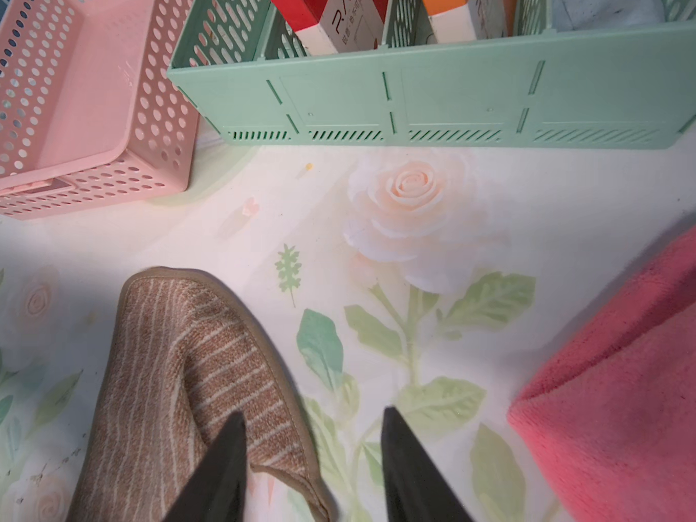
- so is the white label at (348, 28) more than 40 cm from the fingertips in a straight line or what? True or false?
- False.
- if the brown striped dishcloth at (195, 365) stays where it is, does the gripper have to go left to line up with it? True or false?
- True.
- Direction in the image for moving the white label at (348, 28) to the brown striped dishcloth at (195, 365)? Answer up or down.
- Down.
